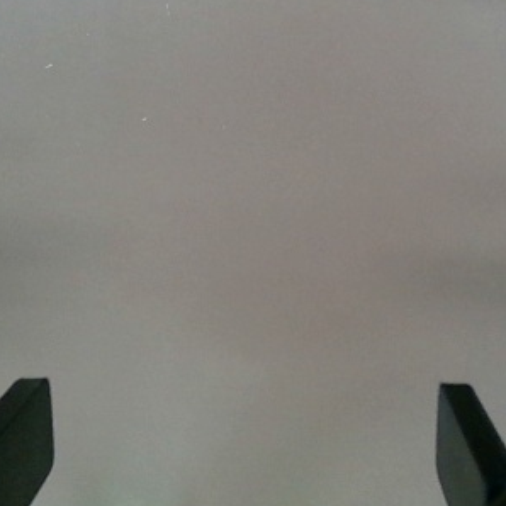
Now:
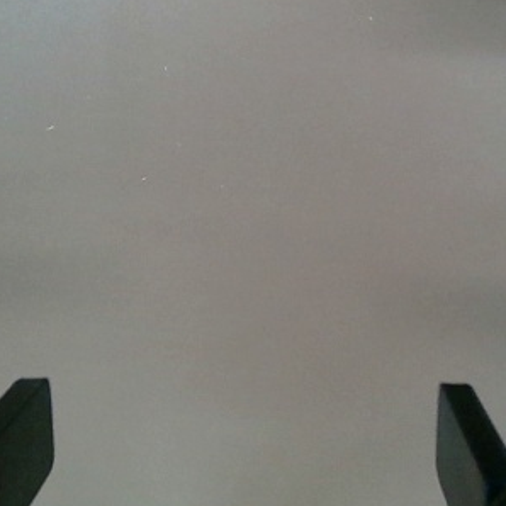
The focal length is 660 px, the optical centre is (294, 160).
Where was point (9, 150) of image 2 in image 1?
[6, 88]
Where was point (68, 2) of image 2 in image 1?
out of view
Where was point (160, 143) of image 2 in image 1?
[161, 82]
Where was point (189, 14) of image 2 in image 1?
out of view
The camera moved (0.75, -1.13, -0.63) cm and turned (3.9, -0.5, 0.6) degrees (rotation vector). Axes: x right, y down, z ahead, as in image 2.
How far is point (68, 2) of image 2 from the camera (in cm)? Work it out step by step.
In image 1: out of view, so can't triangulate
Depth ≈ 53.9 cm
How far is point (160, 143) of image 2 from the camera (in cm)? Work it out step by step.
In image 1: (161, 82)
Lens distortion: small
With the camera's turn undone = (161, 82) rotated by (-3.9, 0.5, -0.6) degrees = (167, 129)
Parallax in y = 129 − 143 = -14 px
Pixels from centre = 129 − 160 = -31 px
Depth = (focal length × move down − pixels from centre × move ahead) ÷ parallax = (660 × (-1.13) − (-31) × (-0.63)) ÷ (-14) = (-745.8 − 19.53) ÷ (-14) = -765.33 ÷ (-14) = 54.7 cm
